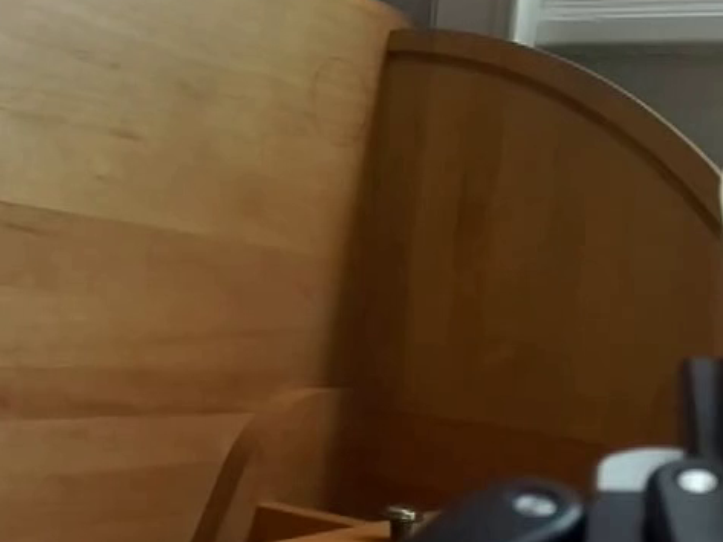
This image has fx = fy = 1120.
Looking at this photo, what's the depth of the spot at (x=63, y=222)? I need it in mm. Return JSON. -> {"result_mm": 642}
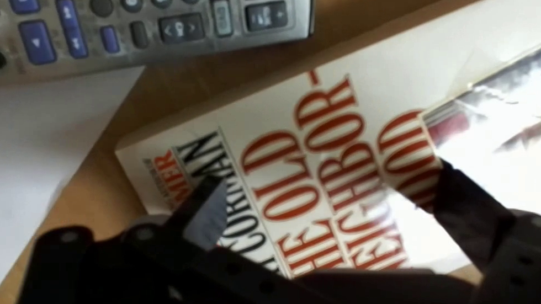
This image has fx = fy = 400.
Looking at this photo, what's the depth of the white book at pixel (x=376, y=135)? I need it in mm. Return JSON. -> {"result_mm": 150}
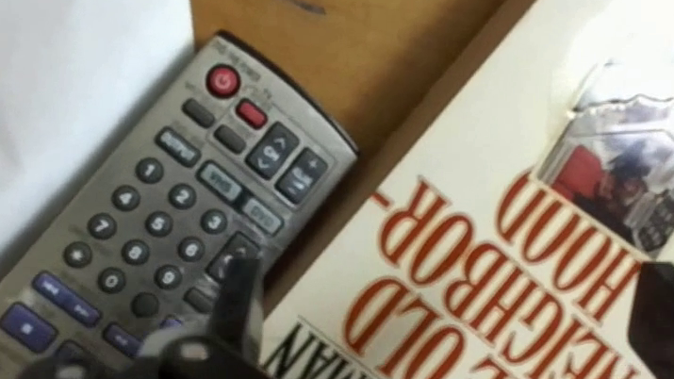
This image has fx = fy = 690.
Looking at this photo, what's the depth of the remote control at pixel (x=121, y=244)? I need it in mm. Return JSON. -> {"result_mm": 172}
